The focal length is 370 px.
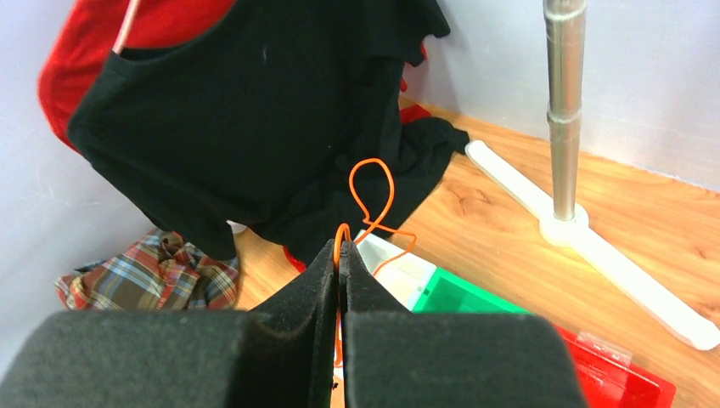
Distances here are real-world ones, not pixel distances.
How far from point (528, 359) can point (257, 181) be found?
1.752 feet

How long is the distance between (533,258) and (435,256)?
0.133 m

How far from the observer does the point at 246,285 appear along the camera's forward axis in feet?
2.084

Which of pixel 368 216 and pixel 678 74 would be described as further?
pixel 368 216

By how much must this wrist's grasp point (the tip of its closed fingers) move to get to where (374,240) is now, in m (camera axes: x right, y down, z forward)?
(0.030, 0.032, 0.351)

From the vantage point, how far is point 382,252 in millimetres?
517

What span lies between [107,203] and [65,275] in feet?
0.482

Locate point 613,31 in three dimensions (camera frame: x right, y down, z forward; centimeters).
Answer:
(27.0, -17.9, 38.0)

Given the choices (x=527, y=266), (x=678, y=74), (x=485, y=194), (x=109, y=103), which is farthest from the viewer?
(x=485, y=194)

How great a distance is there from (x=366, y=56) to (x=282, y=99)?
5.07 inches

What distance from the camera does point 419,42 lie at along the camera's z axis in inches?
21.44

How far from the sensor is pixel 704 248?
0.428m

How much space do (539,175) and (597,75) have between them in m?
0.161

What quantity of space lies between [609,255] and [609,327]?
8.5 centimetres

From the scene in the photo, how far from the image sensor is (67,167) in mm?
568

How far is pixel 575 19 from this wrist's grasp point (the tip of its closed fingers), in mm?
197

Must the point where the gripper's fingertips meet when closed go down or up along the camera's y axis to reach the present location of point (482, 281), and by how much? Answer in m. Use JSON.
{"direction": "down", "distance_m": 0.090}

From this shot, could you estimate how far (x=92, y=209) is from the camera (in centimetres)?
62.0

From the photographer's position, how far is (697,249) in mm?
430

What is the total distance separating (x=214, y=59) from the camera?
38.0 cm

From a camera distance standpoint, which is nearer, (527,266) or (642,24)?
(642,24)

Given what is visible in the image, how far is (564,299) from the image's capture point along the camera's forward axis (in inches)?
17.82

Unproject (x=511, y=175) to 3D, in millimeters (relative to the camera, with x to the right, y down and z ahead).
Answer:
(230, -39, 541)

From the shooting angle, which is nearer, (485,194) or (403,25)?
(403,25)

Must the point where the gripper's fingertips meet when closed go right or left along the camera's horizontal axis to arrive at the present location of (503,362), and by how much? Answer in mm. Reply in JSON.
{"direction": "right", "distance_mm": 18}

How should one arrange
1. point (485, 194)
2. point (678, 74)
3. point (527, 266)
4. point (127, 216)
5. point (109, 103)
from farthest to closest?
point (127, 216), point (485, 194), point (527, 266), point (678, 74), point (109, 103)

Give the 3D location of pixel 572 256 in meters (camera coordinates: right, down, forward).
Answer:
(0.283, 0.071, 0.474)
